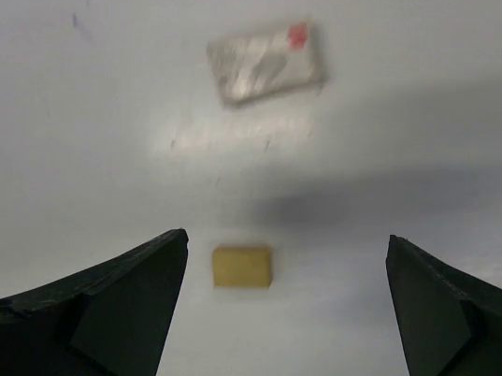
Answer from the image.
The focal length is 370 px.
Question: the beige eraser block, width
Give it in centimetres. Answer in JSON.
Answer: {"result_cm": 2.3}

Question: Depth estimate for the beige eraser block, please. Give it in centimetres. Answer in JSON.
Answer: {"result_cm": 20.5}

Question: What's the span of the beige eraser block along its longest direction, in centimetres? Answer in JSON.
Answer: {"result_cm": 3.2}

